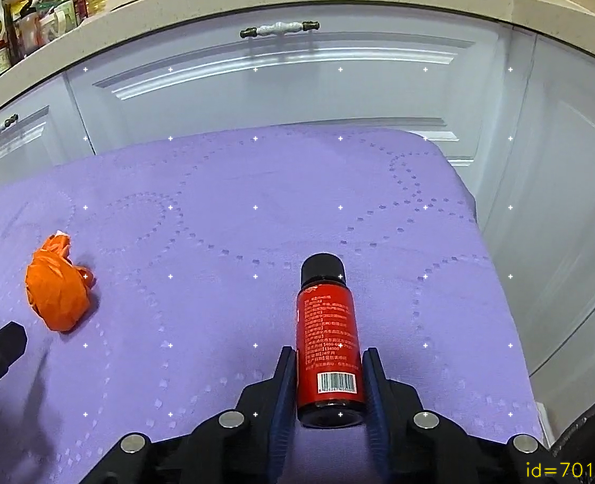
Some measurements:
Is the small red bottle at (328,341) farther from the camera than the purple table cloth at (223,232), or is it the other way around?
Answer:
The purple table cloth
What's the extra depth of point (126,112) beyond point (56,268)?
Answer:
Roughly 0.370 m
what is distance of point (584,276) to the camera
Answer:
Roughly 0.359 m
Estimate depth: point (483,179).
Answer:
Roughly 0.655 m
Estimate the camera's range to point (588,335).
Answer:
Roughly 0.346 m
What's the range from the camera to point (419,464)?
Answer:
Roughly 0.059 m
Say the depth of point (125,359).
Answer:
Roughly 0.135 m
